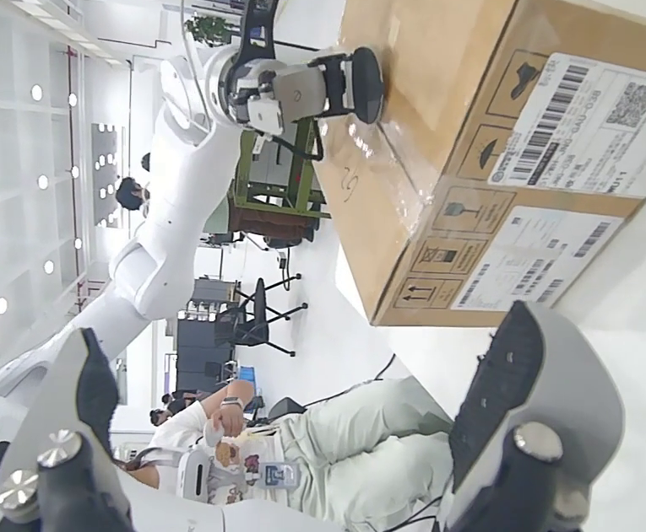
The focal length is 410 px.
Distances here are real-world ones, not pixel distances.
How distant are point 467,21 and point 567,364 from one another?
219 mm

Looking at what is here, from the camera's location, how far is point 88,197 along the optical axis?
20.525 ft

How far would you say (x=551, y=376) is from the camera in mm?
80

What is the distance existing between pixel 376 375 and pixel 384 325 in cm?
171.6

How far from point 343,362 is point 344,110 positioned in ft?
6.98

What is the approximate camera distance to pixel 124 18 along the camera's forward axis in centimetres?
587.3

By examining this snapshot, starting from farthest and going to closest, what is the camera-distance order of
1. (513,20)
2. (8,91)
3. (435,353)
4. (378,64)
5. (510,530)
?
(8,91)
(435,353)
(378,64)
(513,20)
(510,530)

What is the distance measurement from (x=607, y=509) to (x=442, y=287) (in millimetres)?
212

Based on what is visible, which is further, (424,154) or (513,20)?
(424,154)

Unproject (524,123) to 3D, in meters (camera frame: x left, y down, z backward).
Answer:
(-0.113, -0.081, -0.234)

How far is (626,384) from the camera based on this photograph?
0.28 m

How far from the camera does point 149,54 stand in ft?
20.45

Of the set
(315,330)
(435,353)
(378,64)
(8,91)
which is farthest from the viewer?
(8,91)

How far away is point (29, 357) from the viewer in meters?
0.58

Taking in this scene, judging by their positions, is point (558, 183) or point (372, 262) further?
point (372, 262)

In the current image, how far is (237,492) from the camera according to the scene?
99.4 centimetres

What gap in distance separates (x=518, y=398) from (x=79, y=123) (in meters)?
7.58

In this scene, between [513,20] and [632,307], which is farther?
[632,307]

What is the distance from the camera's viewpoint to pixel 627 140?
249mm

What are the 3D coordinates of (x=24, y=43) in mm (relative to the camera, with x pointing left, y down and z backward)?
(4033, -3041, -5240)

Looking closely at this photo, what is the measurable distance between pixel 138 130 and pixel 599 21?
279.21 inches

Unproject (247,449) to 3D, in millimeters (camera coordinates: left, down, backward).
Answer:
(216, 512, -1067)

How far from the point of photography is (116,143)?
6.28 meters
